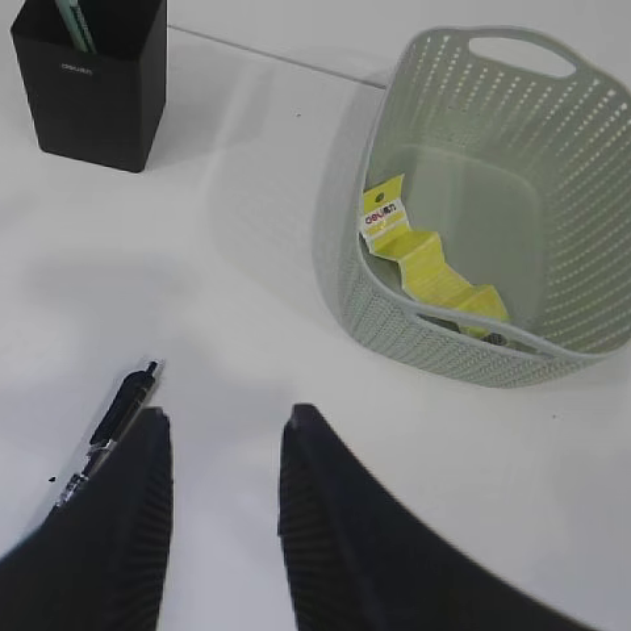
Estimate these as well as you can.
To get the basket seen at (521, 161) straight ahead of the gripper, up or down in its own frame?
It's down.
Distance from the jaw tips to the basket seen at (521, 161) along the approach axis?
The basket seen at (521, 161): 35.5 cm.
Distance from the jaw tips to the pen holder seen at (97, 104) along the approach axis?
The pen holder seen at (97, 104): 30.8 cm.
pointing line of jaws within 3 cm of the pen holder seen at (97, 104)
No
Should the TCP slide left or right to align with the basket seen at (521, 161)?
Right for the basket seen at (521, 161).
